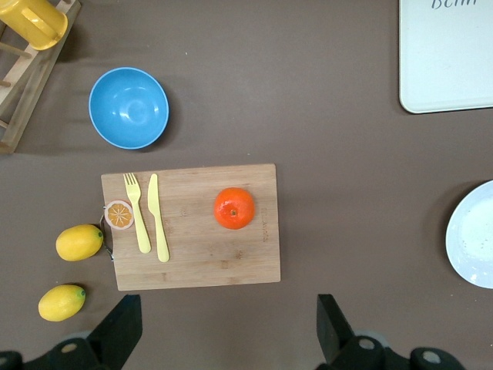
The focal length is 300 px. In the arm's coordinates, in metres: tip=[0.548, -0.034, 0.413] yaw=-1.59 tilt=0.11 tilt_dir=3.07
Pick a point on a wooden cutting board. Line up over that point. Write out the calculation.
Wooden cutting board: pixel (211, 254)
Going straight down, the gripper lands at: (244, 178)
Error right in the picture ≈ -0.068 m
Error up in the picture ≈ -0.150 m
Picture right, in the arm's axes = (cos(yaw), sin(yaw)) = (cos(-1.59), sin(-1.59)) = (-0.019, -1.000)
Picture up, in the arm's axes = (-sin(yaw), cos(yaw)) = (1.000, -0.019)
Move = error right × picture right + error up × picture up = -0.068 × (-0.019, -1.000) + (-0.150) × (1.000, -0.019) = (-0.149, 0.071) m
New position = tip + move = (0.548, -0.034) + (-0.149, 0.071) = (0.399, 0.037) m
Length of the move = √((-0.149)² + 0.071²) = 0.165 m
Already lined up (within 0.02 m)? 0.165 ≥ 0.02, so no
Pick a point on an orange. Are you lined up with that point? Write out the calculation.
Orange: pixel (233, 204)
Going straight down, the gripper lands at: (244, 178)
Error right in the picture ≈ -0.018 m
Error up in the picture ≈ -0.035 m
Picture right, in the arm's axes = (cos(yaw), sin(yaw)) = (cos(-1.59), sin(-1.59)) = (-0.019, -1.000)
Picture up, in the arm's axes = (-sin(yaw), cos(yaw)) = (1.000, -0.019)
Move = error right × picture right + error up × picture up = -0.018 × (-0.019, -1.000) + (-0.035) × (1.000, -0.019) = (-0.035, 0.019) m
New position = tip + move = (0.548, -0.034) + (-0.035, 0.019) = (0.513, -0.015) m
Length of the move = √((-0.035)² + 0.019²) = 0.040 m
Lined up (within 0.02 m)? 0.040 ≥ 0.02, so no
